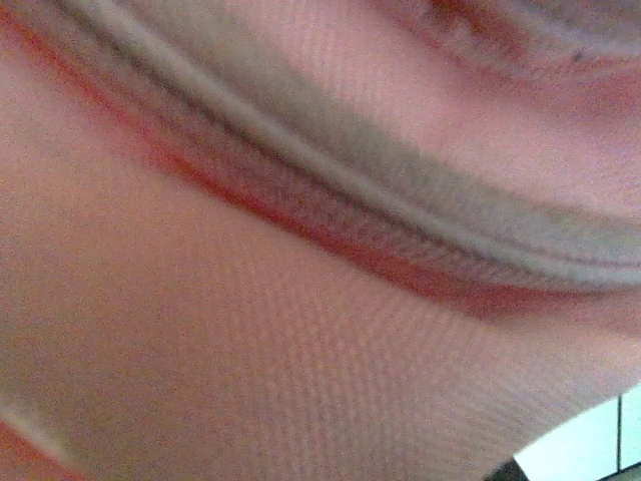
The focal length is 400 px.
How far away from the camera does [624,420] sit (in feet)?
0.849

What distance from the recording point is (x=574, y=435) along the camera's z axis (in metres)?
0.239

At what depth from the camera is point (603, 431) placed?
0.822 feet

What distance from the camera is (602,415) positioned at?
0.819 ft
